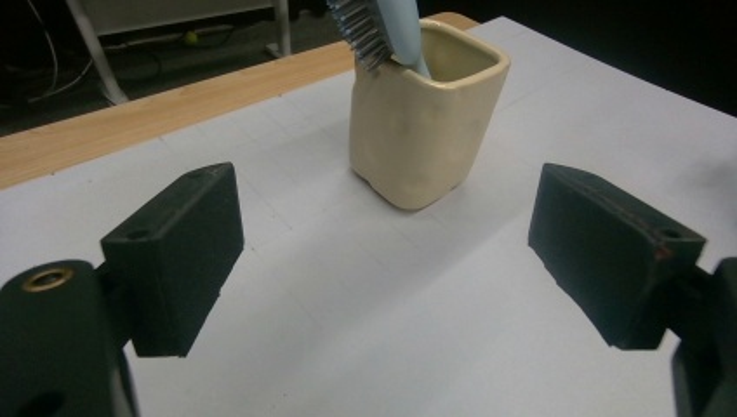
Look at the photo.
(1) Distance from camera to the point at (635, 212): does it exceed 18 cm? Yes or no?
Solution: no
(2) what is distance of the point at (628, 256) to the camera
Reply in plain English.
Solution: Measured from the camera, the point at (628, 256) is 7.3 cm away.
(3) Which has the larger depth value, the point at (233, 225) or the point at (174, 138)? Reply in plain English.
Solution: Of the point at (233, 225) and the point at (174, 138), the one sitting further away is the point at (174, 138).
